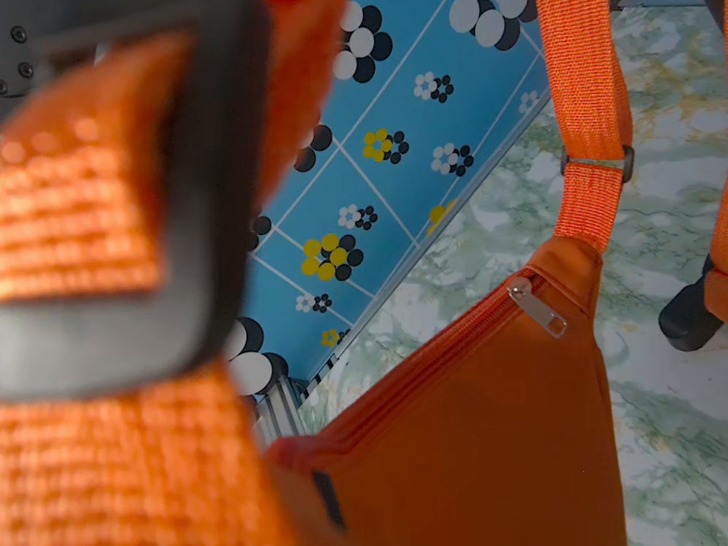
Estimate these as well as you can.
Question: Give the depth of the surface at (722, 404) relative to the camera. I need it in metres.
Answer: 0.436

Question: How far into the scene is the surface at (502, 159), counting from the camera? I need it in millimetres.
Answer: 704

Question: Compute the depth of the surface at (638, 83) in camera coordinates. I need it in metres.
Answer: 0.619

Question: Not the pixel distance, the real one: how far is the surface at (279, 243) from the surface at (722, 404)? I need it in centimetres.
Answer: 50.2

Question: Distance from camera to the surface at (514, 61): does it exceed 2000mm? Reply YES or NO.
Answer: NO

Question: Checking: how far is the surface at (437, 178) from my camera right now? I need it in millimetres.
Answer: 788

